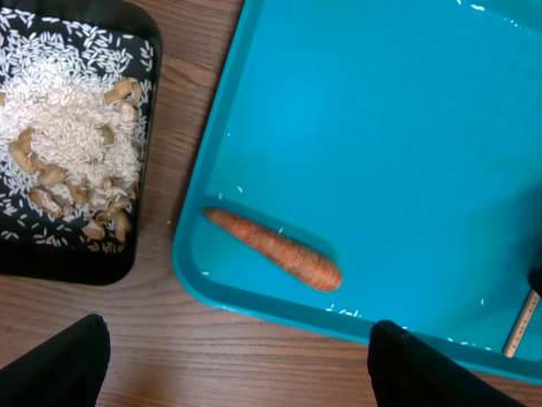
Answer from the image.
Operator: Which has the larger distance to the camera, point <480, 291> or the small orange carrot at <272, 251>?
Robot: Point <480, 291>.
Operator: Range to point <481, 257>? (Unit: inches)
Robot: 14 inches.
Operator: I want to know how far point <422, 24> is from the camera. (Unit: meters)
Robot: 0.29 meters.
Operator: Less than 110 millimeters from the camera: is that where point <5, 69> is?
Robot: No.
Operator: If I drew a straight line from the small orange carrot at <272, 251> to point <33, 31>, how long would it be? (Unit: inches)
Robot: 9 inches.
